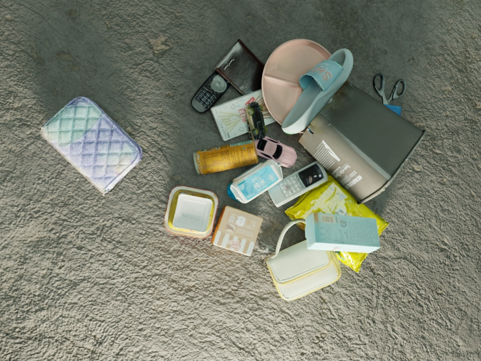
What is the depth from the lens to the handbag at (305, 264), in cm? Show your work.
Edge pixels: (286, 224), (317, 290)
Physical span across the view: about 17.5 cm
Span in the image = sqrt((317 - 286)^2 + (290 - 224)^2) = 73 px
Focal length: about 460 px
Depth = focal length * physical span / span in the image = 460 * 17.5 / 73 = 110.3 cm
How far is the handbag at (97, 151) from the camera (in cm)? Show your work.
Edge pixels: (59, 110), (125, 175)
Physical span across the view: about 20.7 cm
Span in the image = sqrt((125 - 59)^2 + (175 - 110)^2) = 93 px
Depth = focal length * physical span / span in the image = 460 * 20.7 / 93 = 102.4 cm
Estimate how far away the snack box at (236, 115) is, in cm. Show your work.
Edge pixels: (216, 124), (266, 106)
Physical span across the view: about 13.0 cm
Span in the image = sqrt((266 - 216)^2 + (124 - 106)^2) = 53 px
Depth = focal length * physical span / span in the image = 460 * 13.0 / 53 = 112.8 cm
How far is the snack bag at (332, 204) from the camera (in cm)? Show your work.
Edge pixels: (298, 198), (367, 255)
Physical span across the view: about 22.7 cm
Span in the image = sqrt((367 - 298)^2 + (255 - 198)^2) = 89 px
Depth = focal length * physical span / span in the image = 460 * 22.7 / 89 = 117.3 cm
